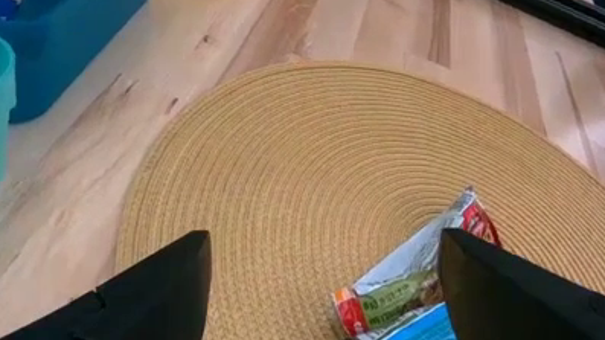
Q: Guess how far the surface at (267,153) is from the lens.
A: About 29.1 centimeters from the camera.
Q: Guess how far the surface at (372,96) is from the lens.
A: About 36.8 centimeters from the camera.
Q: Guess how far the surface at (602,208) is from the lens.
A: About 37.4 centimeters from the camera.
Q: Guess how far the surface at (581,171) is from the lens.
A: About 39.8 centimeters from the camera.
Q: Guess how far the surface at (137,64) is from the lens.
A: About 30.5 centimeters from the camera.
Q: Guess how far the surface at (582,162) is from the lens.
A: About 41.0 centimeters from the camera.
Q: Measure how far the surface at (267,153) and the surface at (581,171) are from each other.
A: 26.5 centimeters
